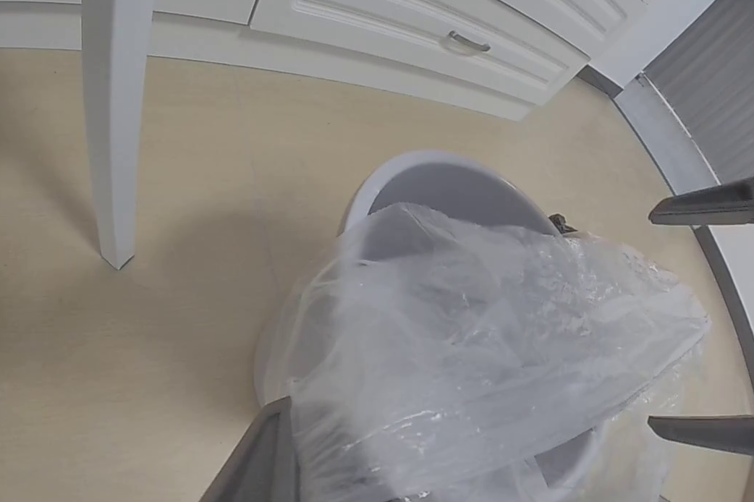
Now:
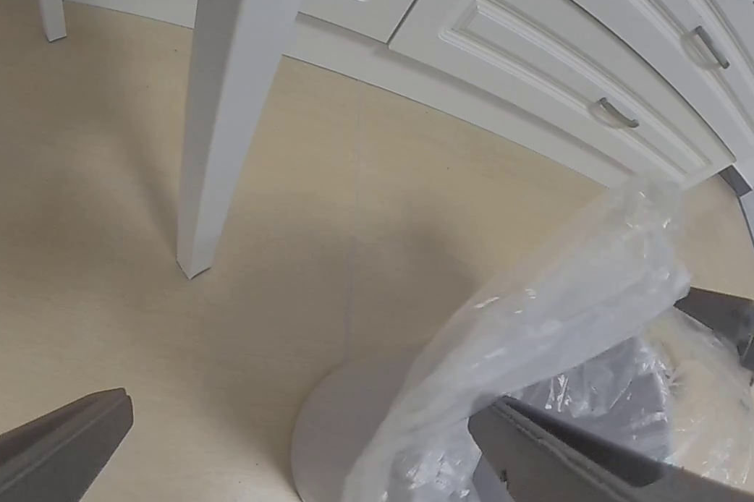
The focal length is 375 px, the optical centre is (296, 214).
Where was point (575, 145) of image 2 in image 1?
[439, 80]
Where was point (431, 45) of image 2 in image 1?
[287, 17]
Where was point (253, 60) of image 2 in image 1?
[131, 23]
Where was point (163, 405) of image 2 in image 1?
[127, 391]
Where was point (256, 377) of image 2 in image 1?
[204, 341]
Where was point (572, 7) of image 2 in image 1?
out of view
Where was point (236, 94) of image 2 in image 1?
[123, 55]
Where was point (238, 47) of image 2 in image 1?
[118, 13]
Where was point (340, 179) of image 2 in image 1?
[233, 153]
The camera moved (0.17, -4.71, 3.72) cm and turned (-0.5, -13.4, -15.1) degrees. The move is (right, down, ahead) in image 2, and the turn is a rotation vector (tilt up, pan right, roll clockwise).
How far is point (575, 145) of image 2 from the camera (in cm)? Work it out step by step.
Same point in image 1: (439, 80)
Lens distortion: too large to triangulate
Depth ≈ 58.5 cm
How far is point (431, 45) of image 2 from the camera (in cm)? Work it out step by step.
Same point in image 1: (287, 17)
Lens distortion: too large to triangulate
Depth ≈ 46.0 cm
